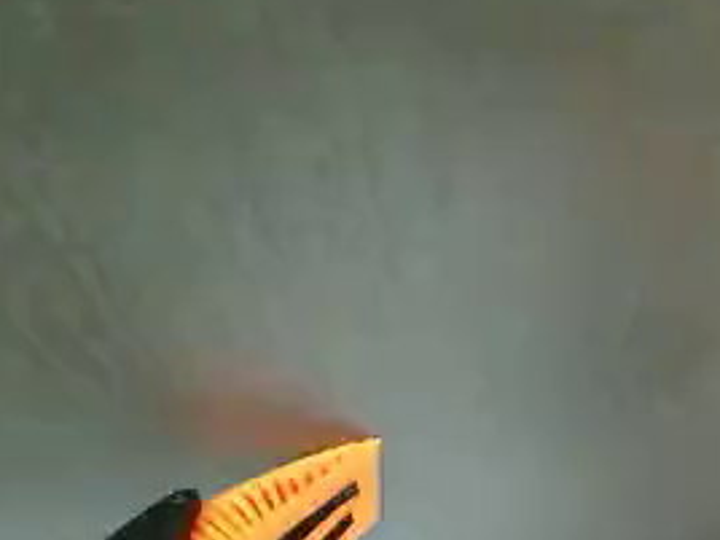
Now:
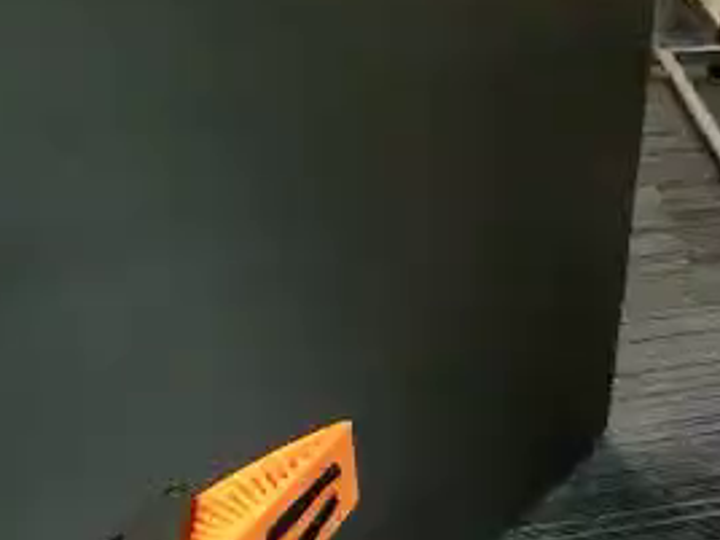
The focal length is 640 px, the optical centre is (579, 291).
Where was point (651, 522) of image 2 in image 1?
out of view
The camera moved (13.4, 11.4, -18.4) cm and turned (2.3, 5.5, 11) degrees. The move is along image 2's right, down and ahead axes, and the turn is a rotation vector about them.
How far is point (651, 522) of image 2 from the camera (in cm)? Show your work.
In image 1: out of view, so can't triangulate
Depth ≈ 110.7 cm
